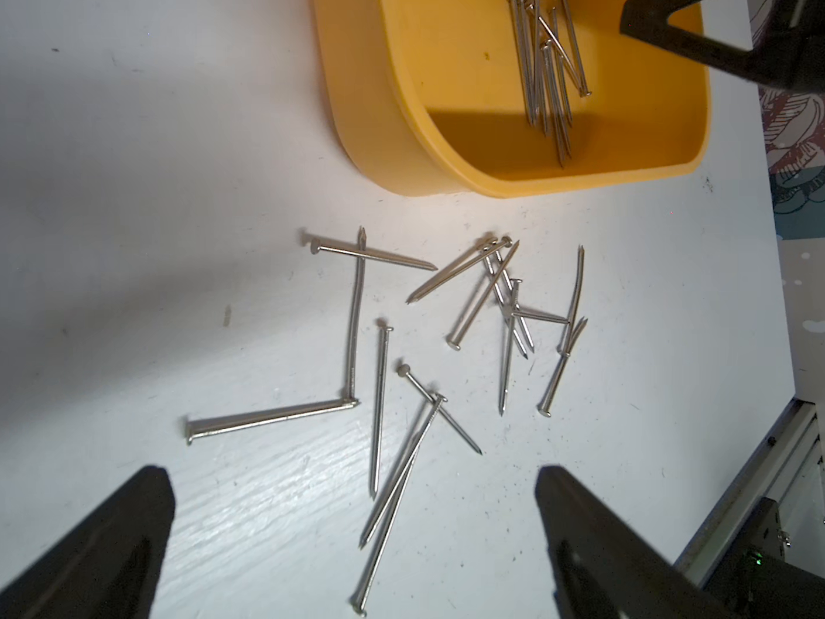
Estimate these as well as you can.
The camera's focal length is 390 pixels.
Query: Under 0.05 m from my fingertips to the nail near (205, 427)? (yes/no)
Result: no
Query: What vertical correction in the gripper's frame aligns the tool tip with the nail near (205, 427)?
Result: down by 0.031 m
